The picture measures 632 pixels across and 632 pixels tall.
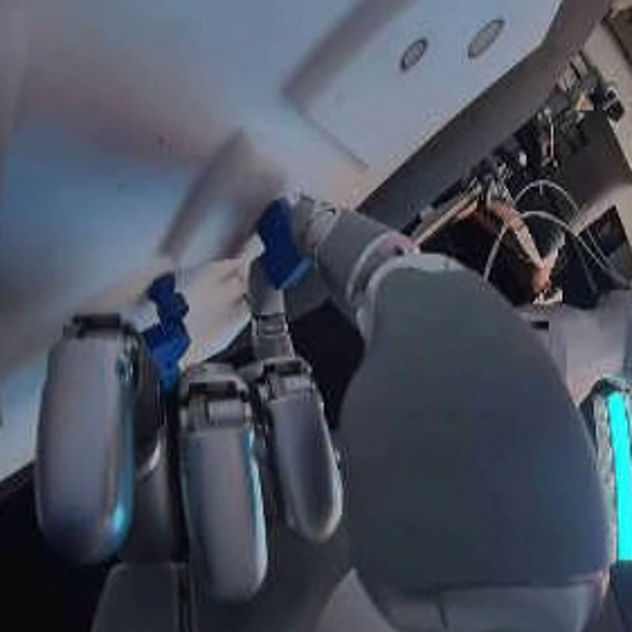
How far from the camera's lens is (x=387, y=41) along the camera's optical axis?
0.258 feet

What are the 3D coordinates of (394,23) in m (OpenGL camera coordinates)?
(0.022, 0.070, -0.073)

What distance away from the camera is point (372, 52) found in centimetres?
8.0

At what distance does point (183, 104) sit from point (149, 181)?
0.022 m

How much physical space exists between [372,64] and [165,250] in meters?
0.092

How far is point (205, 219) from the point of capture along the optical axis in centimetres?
10.1

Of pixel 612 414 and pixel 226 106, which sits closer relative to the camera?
pixel 226 106

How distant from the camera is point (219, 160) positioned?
9.1 cm

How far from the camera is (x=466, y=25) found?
8.9 cm

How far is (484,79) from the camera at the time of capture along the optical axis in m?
0.150

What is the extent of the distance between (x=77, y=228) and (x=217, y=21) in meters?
0.055

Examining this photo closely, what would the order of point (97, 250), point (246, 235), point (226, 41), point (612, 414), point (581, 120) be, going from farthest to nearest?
point (581, 120)
point (612, 414)
point (246, 235)
point (97, 250)
point (226, 41)

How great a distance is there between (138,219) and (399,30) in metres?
0.093

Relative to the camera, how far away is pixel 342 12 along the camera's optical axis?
0.070 m

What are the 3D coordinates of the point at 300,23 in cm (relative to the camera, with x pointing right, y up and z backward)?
(-0.5, 6.1, -6.6)

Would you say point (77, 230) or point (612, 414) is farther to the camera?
point (612, 414)

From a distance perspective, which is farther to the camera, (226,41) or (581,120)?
(581,120)

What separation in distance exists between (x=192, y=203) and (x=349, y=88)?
0.200 feet

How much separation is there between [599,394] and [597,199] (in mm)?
781

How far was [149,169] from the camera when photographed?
74 millimetres

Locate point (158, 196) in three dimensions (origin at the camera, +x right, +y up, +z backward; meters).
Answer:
(-0.049, 0.030, -0.085)

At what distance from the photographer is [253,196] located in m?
0.113

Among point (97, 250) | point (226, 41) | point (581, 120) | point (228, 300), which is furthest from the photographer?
point (581, 120)
